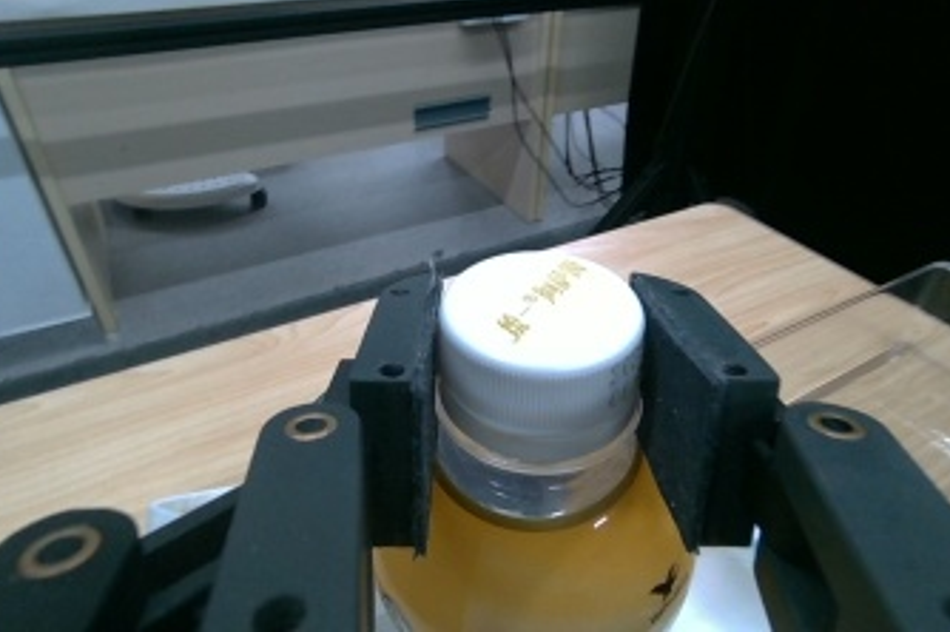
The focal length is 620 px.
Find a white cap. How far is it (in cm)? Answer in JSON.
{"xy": [575, 357], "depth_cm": 7.6}
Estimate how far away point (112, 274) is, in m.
1.60
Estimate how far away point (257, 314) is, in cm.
147.3
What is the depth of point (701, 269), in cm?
58.5
